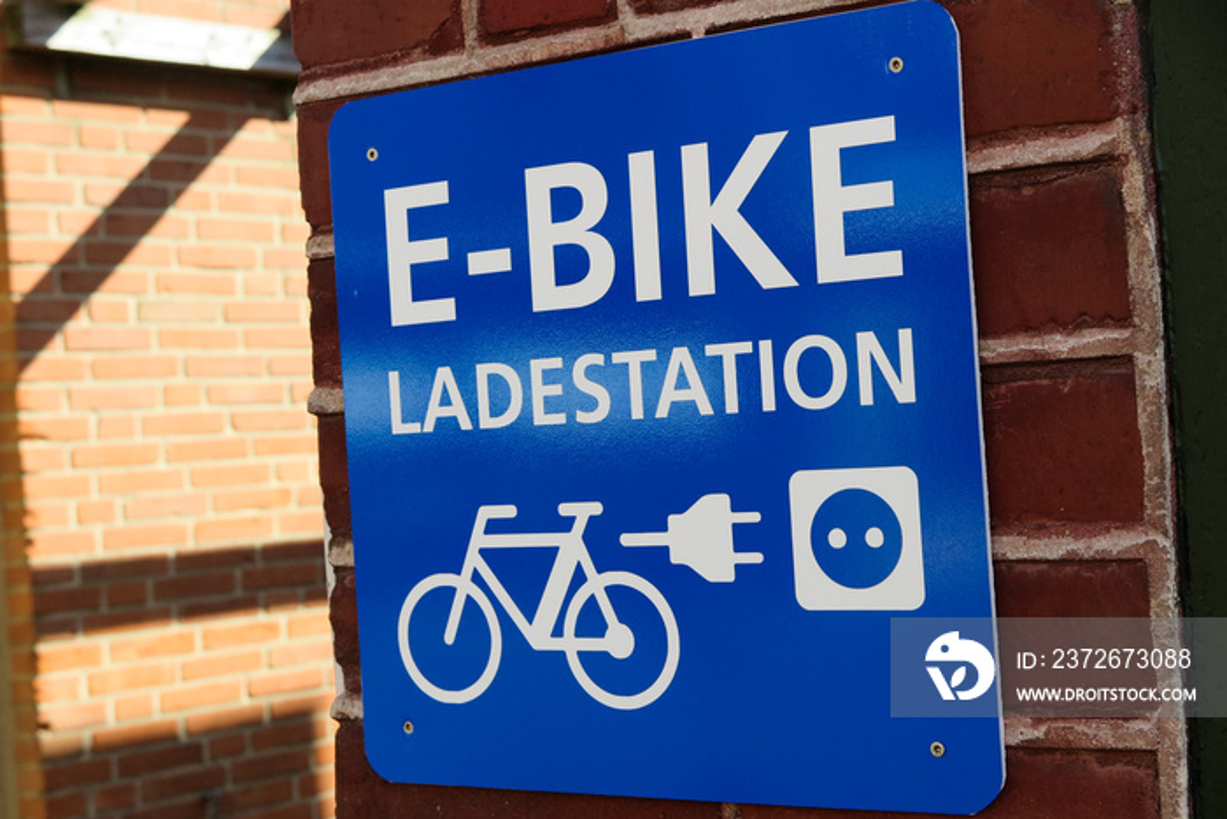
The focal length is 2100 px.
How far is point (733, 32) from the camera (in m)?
0.943
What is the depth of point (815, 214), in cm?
91.5
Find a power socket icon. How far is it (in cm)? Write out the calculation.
Location: (858, 539)
Edges: (842, 470), (873, 609)
Size in the image = √((873 − 842)² + (609 − 470)²) = 142 px
True size ≈ 6.1 cm
Distance = focal length × true size / size in the image = 2100 × 6.1 / 142 = 90.2 cm
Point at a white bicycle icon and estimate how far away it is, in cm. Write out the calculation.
Location: (547, 611)
Edges: (411, 593), (677, 632)
Size in the image = √((677 − 411)² + (632 − 593)²) = 269 px
True size ≈ 12.4 cm
Distance = focal length × true size / size in the image = 2100 × 12.4 / 269 = 96.8 cm
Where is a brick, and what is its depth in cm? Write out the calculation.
Location: (1049, 251)
Edges: (1042, 328), (1056, 176)
Size in the image = √((1056 − 1042)² + (328 − 176)²) = 153 px
True size ≈ 6.5 cm
Distance = focal length × true size / size in the image = 2100 × 6.5 / 153 = 89.2 cm
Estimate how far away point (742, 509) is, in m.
0.930
